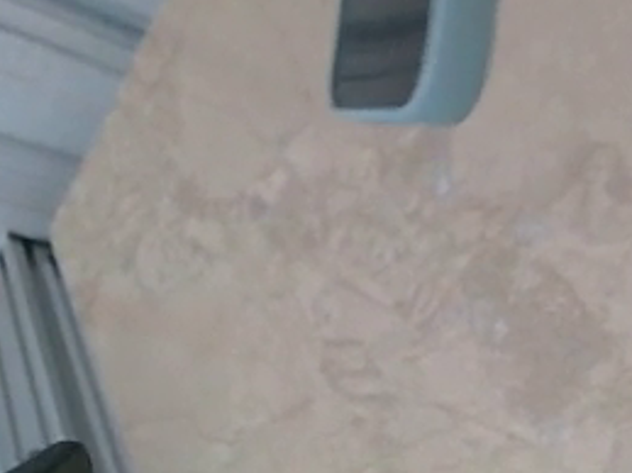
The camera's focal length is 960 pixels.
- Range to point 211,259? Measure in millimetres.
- Point 211,259 sits about 476 mm away.
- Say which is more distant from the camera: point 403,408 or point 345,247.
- Point 345,247 is farther.
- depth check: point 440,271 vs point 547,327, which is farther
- Point 440,271 is the farther one.
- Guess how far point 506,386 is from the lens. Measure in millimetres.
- Somewhere near 295 mm.
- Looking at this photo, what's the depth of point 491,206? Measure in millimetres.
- Roughly 321 mm from the viewpoint.
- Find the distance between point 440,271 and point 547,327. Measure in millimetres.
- Just about 57 mm.
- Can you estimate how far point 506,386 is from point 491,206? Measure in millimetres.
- My estimate is 62 mm.
